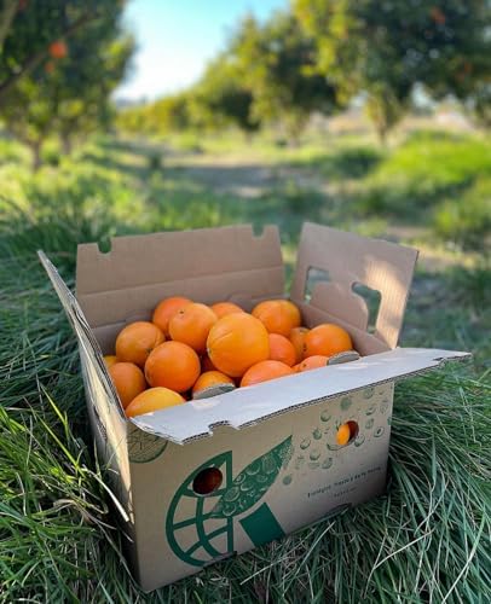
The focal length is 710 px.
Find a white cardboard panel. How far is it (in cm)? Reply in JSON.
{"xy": [288, 394], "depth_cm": 74.4}
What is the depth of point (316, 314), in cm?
116.7
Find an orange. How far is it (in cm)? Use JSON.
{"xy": [237, 343], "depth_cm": 93.5}
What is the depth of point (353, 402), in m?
0.838
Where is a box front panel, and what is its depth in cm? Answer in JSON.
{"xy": [256, 483], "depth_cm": 81.3}
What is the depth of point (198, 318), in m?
1.003
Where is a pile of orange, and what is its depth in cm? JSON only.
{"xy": [213, 349], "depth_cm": 95.6}
